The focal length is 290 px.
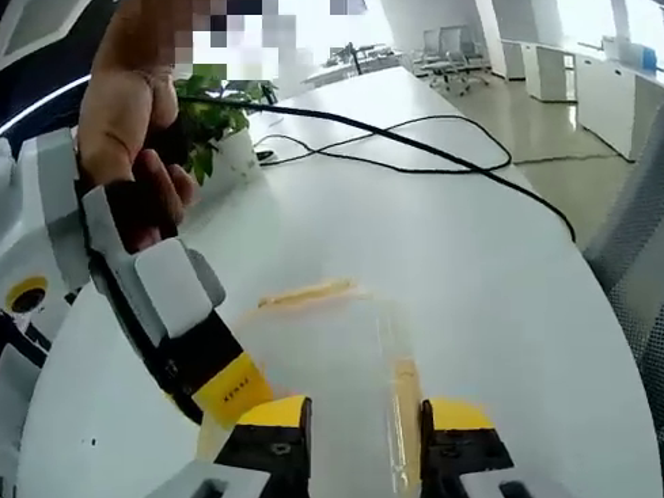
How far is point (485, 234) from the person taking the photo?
0.256m

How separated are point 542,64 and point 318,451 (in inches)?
155.48

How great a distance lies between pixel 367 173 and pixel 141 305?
398 mm

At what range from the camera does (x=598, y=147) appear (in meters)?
1.595

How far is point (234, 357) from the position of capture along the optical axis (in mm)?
99

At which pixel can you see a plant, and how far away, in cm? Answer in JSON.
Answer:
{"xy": [215, 117], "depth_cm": 50.8}

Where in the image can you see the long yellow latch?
[403,409]

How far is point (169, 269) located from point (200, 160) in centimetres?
52.9

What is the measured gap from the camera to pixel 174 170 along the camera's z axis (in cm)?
14.8

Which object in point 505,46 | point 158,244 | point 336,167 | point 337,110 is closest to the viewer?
point 158,244

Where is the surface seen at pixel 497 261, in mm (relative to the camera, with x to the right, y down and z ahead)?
(147, 9, 226)

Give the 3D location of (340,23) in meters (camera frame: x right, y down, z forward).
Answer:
(-0.002, -3.368, 3.309)

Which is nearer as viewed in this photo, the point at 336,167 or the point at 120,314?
the point at 120,314

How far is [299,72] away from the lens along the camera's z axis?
3716 millimetres

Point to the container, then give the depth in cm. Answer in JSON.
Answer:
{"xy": [332, 354], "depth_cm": 22.0}

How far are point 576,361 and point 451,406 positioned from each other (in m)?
0.135

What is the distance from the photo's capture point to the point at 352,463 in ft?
0.486

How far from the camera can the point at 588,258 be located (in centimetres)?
18.6

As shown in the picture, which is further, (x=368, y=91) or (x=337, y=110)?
(x=368, y=91)

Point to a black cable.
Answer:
(414, 143)

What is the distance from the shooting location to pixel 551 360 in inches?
5.67
